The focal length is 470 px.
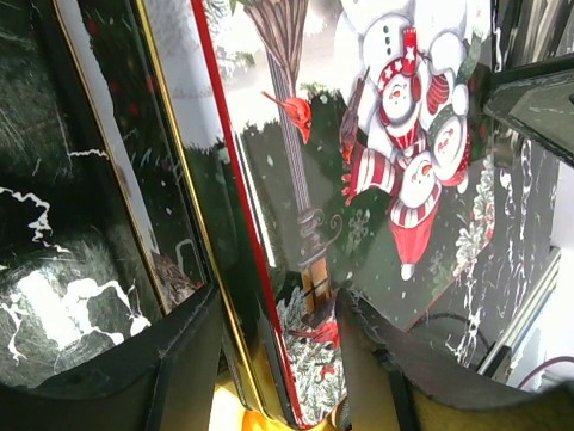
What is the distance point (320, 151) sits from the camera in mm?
141

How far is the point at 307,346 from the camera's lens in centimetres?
15.0

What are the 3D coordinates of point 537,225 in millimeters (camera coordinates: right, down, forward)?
(323, 13, 595)

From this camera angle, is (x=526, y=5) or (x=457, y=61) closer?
(x=457, y=61)

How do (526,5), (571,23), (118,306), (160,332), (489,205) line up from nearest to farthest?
1. (160,332)
2. (118,306)
3. (489,205)
4. (526,5)
5. (571,23)

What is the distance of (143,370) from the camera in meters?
0.07

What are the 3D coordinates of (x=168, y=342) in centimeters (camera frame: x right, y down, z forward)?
(-2.3, 2.5, 9.1)

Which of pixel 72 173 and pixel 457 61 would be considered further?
pixel 457 61

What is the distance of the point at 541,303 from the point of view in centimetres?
69.8

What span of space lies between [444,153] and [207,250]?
116 millimetres

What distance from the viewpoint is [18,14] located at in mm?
136

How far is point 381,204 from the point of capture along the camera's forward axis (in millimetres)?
169

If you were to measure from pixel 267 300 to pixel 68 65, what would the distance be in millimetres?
98

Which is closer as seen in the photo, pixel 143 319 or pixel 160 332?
pixel 160 332

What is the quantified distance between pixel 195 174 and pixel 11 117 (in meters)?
0.06

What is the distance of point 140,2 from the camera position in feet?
0.36

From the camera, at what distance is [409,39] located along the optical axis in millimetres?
168

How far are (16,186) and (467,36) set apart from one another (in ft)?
0.60

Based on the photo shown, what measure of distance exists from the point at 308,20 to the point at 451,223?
0.13 metres

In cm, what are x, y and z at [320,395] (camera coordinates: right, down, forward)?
(1.2, 6.3, 16.0)

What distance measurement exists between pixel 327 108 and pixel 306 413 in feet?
0.33

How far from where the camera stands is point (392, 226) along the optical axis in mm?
177

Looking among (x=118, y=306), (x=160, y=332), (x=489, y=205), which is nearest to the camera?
(x=160, y=332)
